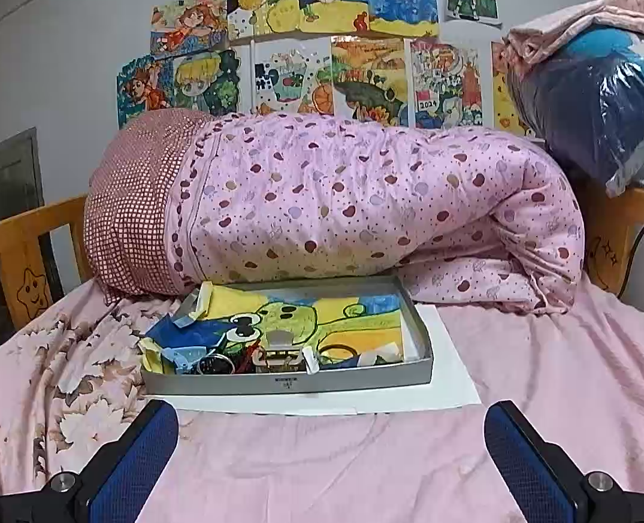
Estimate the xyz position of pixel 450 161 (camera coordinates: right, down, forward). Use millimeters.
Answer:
(186, -150, 504)

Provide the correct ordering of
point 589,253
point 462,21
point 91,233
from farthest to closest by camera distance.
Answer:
1. point 462,21
2. point 91,233
3. point 589,253

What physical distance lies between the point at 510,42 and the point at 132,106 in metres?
1.251

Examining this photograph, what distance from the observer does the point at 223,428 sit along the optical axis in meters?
0.340

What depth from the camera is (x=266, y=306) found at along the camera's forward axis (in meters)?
0.602

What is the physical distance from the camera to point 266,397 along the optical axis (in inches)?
15.32

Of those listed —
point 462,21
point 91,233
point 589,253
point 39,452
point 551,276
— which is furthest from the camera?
point 462,21

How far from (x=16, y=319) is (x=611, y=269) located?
108.6 cm

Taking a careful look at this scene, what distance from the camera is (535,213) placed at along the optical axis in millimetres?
483

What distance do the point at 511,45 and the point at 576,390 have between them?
70.6cm

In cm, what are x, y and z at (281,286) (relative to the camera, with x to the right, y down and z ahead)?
(-6.9, 4.1, 61.9)

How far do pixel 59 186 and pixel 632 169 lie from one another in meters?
1.815

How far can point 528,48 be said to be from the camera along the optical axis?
1.771 feet

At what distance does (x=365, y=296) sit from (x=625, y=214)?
476 millimetres

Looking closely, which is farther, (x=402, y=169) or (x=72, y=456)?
(x=402, y=169)

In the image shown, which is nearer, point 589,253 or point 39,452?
point 39,452

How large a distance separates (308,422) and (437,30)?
132.0 centimetres

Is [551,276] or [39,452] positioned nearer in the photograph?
[39,452]

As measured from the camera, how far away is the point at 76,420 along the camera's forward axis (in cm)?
33.4

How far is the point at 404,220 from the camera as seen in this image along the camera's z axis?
1.676 ft

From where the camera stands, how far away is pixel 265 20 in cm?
108.6

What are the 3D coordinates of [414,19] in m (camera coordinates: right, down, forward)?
(0.320, -0.876, 1.083)

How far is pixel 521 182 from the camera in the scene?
1.582ft
